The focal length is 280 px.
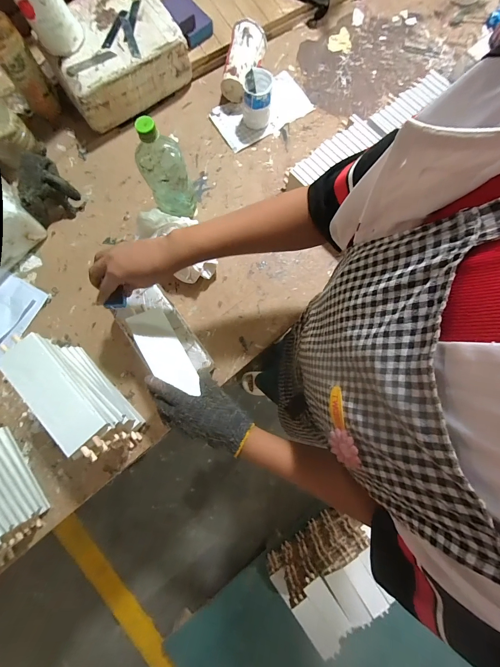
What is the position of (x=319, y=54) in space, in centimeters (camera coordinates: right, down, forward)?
(17.6, -70.3, 70.8)

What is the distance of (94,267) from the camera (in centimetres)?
41.5

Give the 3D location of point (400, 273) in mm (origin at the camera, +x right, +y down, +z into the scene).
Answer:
(117, -46, 218)

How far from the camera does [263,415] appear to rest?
128.6 cm

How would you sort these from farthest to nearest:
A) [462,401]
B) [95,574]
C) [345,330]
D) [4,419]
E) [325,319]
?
[95,574] > [4,419] > [325,319] > [345,330] > [462,401]

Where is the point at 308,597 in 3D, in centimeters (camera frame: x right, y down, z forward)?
(17.9, 81.0, 86.3)

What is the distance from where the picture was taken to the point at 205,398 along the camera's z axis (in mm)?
436

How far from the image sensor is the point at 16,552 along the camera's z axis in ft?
1.628

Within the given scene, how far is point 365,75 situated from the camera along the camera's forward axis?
27.44 inches

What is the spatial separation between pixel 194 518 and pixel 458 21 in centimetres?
190.3

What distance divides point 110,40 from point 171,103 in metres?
0.148

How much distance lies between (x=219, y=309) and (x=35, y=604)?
1.432 metres

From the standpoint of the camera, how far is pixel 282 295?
588 mm

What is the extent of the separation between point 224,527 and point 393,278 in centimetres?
142.6

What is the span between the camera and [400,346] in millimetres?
212

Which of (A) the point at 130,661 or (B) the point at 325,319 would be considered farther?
(A) the point at 130,661

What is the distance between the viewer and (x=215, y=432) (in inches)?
15.95

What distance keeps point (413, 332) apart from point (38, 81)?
87.1 centimetres

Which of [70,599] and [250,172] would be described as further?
[70,599]

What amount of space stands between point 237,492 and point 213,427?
3.553 feet

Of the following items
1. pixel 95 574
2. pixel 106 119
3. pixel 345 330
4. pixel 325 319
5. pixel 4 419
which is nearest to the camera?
pixel 345 330

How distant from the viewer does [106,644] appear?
44.85 inches

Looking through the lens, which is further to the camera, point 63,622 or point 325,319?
point 63,622
